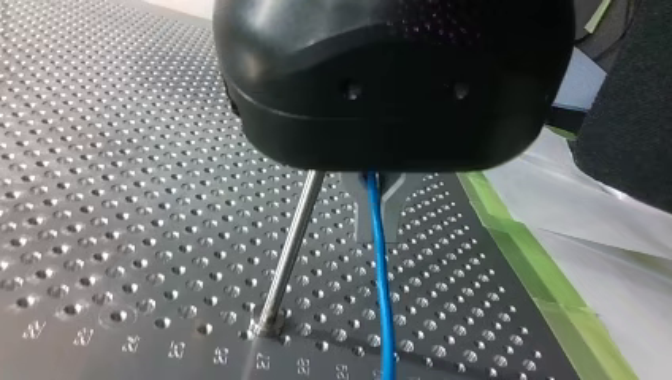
Q1. How far away from the viewer does the spot at [53, 163] sit? Round it.
A1. about 31 cm

Q2. How far away from the viewer does the upright post seen at [290, 244] sit? Round it.
A2. about 22 cm

Q3. How far away from the viewer does the spot at [56, 87] sit? Round it.
A3. about 41 cm

Q4. How far away from the viewer does the spot at [208, 235] sit? Round it.
A4. about 30 cm

Q5. How far away from the viewer does the spot at [637, 114] sit? Round it.
A5. about 74 cm

